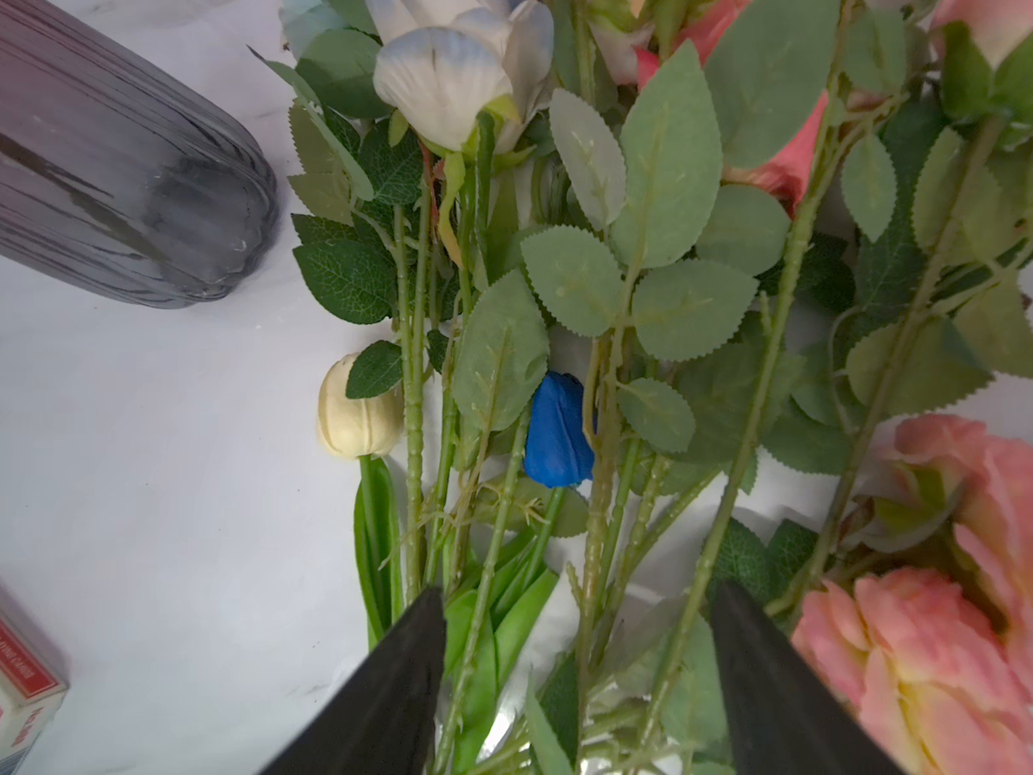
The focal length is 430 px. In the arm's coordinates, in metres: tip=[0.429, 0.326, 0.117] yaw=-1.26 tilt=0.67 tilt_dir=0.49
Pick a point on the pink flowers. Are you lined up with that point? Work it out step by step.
Pink flowers: at (1018, 536)
Going straight down, the gripper lands at: (603, 555)
Offset right in the picture ≈ 0.114 m
Offset up in the picture ≈ 0.014 m
Picture right, in the arm's axes = (cos(yaw), sin(yaw)) = (cos(-1.26), sin(-1.26)) = (0.306, -0.952)
Picture up, in the arm's axes = (-sin(yaw), cos(yaw)) = (0.952, 0.306)
Move = offset right × picture right + offset up × picture up = 0.114 × (0.306, -0.952) + 0.014 × (0.952, 0.306) = (0.048, -0.104) m
New position = tip + move = (0.429, 0.326) + (0.048, -0.104) = (0.477, 0.222) m
Distance to move = √(0.048² + (-0.104)²) = 0.115 m
Lined up (within 0.02 m)? 0.115 ≥ 0.02, so no
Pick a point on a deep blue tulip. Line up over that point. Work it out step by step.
Deep blue tulip: at (558, 429)
Going straight down, the gripper lands at: (603, 555)
Offset right in the picture ≈ -0.016 m
Offset up in the picture ≈ 0.042 m
Picture right, in the arm's axes = (cos(yaw), sin(yaw)) = (cos(-1.26), sin(-1.26)) = (0.306, -0.952)
Picture up, in the arm's axes = (-sin(yaw), cos(yaw)) = (0.952, 0.306)
Move = offset right × picture right + offset up × picture up = -0.016 × (0.306, -0.952) + 0.042 × (0.952, 0.306) = (0.035, 0.028) m
New position = tip + move = (0.429, 0.326) + (0.035, 0.028) = (0.464, 0.354) m
Distance to move = √(0.035² + 0.028²) = 0.045 m
Lined up before the move (within 0.02 m)? 0.045 ≥ 0.02, so no
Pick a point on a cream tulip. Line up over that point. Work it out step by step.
Cream tulip: at (356, 416)
Going straight down, the gripper lands at: (603, 555)
Offset right in the picture ≈ -0.101 m
Offset up in the picture ≈ 0.047 m
Picture right, in the arm's axes = (cos(yaw), sin(yaw)) = (cos(-1.26), sin(-1.26)) = (0.306, -0.952)
Picture up, in the arm's axes = (-sin(yaw), cos(yaw)) = (0.952, 0.306)
Move = offset right × picture right + offset up × picture up = -0.101 × (0.306, -0.952) + 0.047 × (0.952, 0.306) = (0.014, 0.111) m
New position = tip + move = (0.429, 0.326) + (0.014, 0.111) = (0.443, 0.437) m
Distance to move = √(0.014² + 0.111²) = 0.112 m
Lined up before the move (within 0.02 m)? 0.112 ≥ 0.02, so no
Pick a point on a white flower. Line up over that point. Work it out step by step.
White flower: at (453, 67)
Going straight down, the gripper lands at: (603, 555)
Offset right in the picture ≈ -0.041 m
Offset up in the picture ≈ 0.142 m
Picture right, in the arm's axes = (cos(yaw), sin(yaw)) = (cos(-1.26), sin(-1.26)) = (0.306, -0.952)
Picture up, in the arm's axes = (-sin(yaw), cos(yaw)) = (0.952, 0.306)
Move = offset right × picture right + offset up × picture up = -0.041 × (0.306, -0.952) + 0.142 × (0.952, 0.306) = (0.123, 0.082) m
New position = tip + move = (0.429, 0.326) + (0.123, 0.082) = (0.552, 0.408) m
Distance to move = √(0.123² + 0.082²) = 0.148 m
Lined up before the move (within 0.02 m)? 0.148 ≥ 0.02, so no
